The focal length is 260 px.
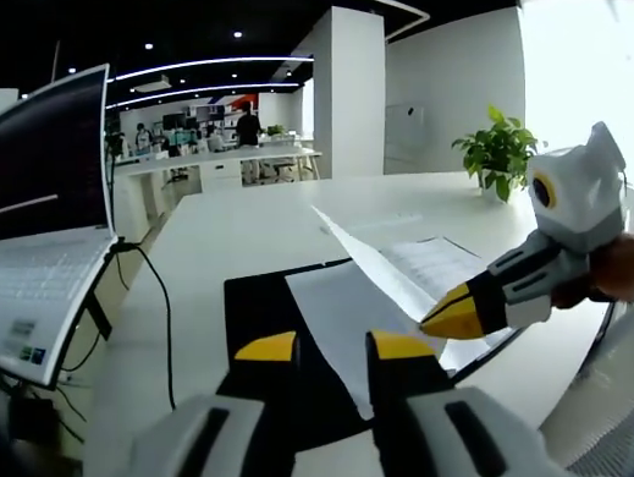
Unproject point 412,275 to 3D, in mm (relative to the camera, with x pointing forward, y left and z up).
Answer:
(411, -159, -65)

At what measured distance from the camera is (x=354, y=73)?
2530 millimetres

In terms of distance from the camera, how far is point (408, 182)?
1124 mm

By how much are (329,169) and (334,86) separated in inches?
39.02

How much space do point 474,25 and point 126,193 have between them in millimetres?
4191

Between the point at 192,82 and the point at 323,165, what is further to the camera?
the point at 192,82

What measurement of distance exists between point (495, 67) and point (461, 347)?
2.984m

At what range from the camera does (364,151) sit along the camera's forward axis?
2966 millimetres

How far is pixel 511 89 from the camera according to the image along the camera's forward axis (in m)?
1.707

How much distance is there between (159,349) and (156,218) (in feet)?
10.480

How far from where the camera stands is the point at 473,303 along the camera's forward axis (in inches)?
5.95

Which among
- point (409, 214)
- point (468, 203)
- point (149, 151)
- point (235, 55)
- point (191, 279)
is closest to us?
point (191, 279)

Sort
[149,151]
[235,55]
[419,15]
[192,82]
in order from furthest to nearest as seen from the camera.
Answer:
[192,82], [149,151], [235,55], [419,15]

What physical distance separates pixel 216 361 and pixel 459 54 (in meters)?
3.518

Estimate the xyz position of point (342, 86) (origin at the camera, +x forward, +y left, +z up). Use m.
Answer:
(2.551, -0.274, 1.723)

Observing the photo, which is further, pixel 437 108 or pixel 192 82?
pixel 192 82

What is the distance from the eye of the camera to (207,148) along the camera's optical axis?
301.0 centimetres

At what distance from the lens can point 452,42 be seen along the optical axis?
2177mm

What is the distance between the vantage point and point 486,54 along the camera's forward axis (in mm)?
1814

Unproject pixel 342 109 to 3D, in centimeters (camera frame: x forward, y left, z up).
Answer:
(266.8, -28.1, 146.8)

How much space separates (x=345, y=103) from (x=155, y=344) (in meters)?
2.951

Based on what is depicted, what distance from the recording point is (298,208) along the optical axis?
0.808m

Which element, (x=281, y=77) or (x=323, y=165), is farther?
(x=281, y=77)
